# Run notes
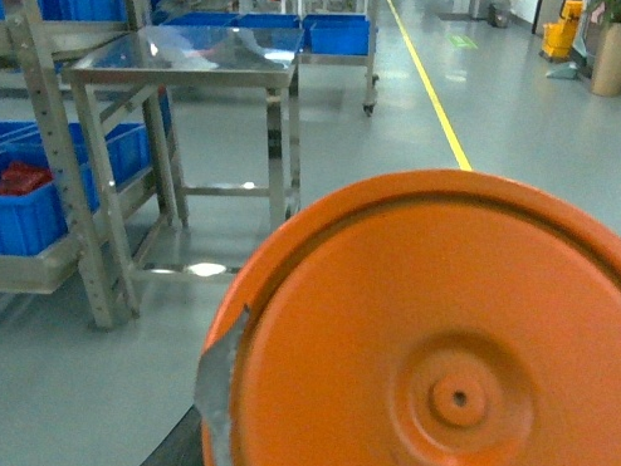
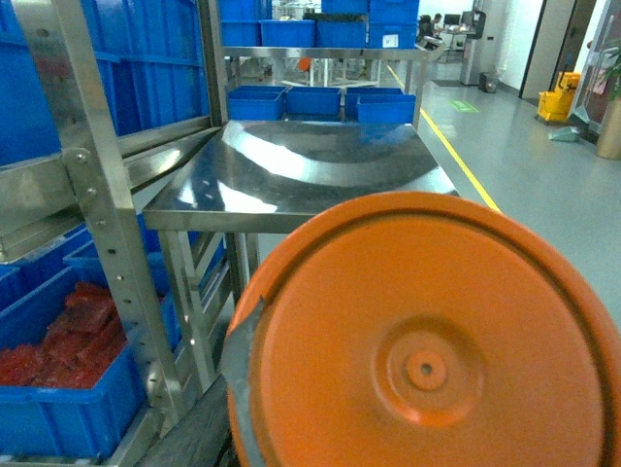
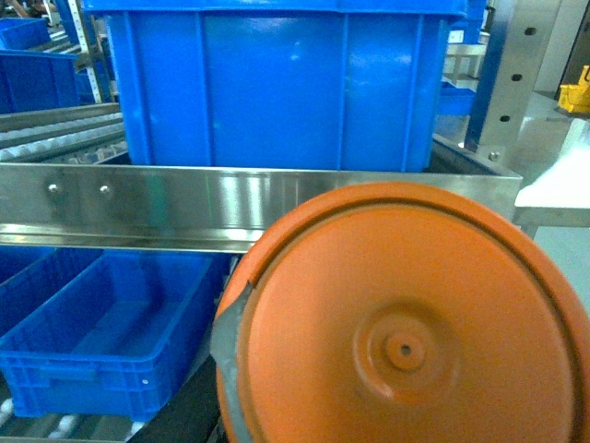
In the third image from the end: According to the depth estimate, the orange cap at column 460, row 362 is 8.1 centimeters from the camera.
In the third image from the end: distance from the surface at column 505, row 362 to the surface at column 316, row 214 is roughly 3.8 centimeters
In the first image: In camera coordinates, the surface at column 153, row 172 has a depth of 198.2 centimeters.
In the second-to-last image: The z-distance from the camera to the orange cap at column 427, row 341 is 9.0 centimeters.
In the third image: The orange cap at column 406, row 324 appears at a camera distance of 9.0 centimeters.
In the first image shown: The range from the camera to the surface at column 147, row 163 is 207.5 centimeters.
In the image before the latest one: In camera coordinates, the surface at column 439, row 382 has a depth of 8.7 centimeters.
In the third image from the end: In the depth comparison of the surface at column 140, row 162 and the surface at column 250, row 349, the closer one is the surface at column 250, row 349.
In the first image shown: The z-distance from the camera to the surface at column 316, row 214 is 7.7 centimeters.
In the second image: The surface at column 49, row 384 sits 78.4 centimeters from the camera.
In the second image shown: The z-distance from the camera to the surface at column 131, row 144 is 69.5 centimeters.
